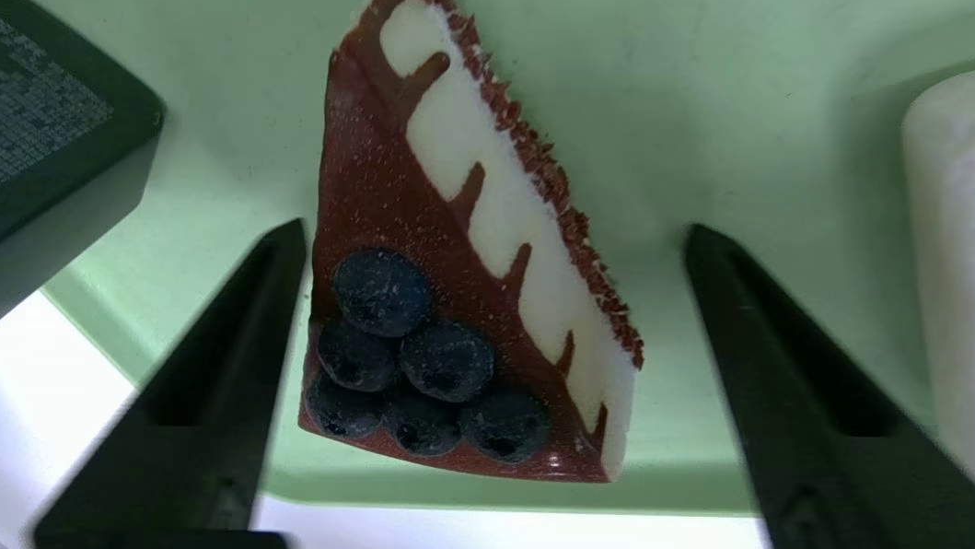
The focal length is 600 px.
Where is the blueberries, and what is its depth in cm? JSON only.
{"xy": [447, 361], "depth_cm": 9.6}
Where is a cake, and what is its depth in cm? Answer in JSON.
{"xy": [438, 241], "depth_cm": 8.9}
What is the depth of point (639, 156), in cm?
11.7
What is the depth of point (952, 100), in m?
0.08
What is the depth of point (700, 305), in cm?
11.8
